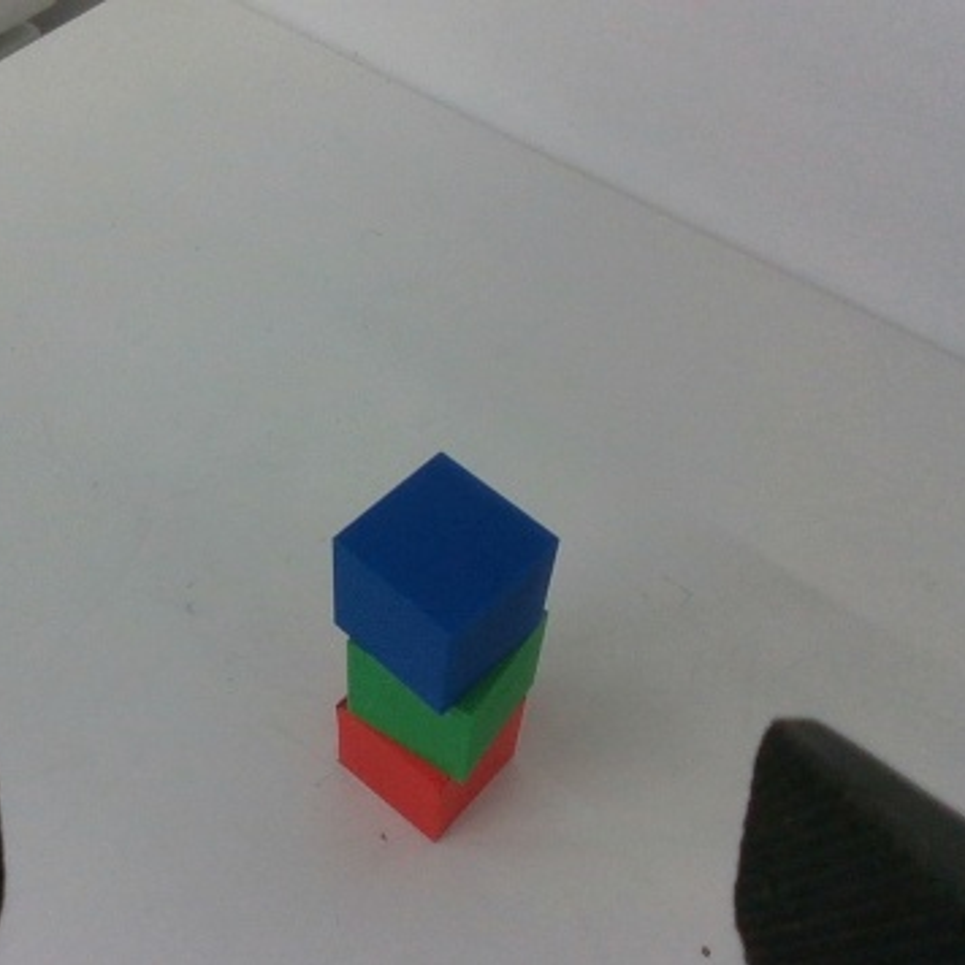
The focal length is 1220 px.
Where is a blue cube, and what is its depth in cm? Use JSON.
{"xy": [445, 557], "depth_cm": 37.1}
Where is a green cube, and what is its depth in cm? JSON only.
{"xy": [445, 735], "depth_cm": 40.8}
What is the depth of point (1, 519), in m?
0.56
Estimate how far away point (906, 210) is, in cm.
57.0
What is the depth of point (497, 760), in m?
0.47
